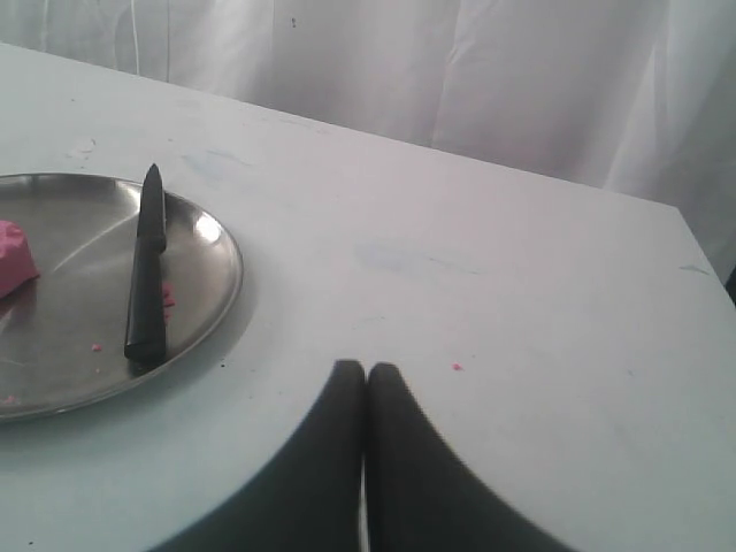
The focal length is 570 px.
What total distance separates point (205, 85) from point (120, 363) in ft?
1.839

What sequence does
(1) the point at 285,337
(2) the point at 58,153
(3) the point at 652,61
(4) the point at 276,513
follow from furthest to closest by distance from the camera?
(3) the point at 652,61, (2) the point at 58,153, (1) the point at 285,337, (4) the point at 276,513

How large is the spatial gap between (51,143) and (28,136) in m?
0.026

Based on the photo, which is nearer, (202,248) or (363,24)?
(202,248)

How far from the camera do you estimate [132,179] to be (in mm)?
529

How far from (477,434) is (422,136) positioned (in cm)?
50.7

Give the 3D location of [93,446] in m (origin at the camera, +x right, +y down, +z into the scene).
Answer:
(-0.139, 0.100, 0.291)

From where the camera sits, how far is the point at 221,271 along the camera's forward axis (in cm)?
41.7

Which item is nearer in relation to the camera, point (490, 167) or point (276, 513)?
point (276, 513)

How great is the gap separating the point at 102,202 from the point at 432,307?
28.2cm

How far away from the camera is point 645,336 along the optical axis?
46.3 cm

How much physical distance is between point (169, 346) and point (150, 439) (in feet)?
0.210

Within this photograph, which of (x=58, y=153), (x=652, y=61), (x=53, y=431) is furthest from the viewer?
(x=652, y=61)

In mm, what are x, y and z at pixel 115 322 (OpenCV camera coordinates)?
(-159, 45, 363)

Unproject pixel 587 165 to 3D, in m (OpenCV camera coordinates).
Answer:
(0.291, -0.114, 0.753)

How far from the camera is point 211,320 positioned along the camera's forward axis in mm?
365

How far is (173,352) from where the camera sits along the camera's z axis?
1.125 feet

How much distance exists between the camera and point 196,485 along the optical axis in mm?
283

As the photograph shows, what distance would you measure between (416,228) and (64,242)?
295 millimetres

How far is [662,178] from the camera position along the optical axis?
730mm

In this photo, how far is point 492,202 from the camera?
61.5 centimetres

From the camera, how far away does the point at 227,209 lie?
0.513 meters

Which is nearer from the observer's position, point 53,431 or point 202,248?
point 53,431
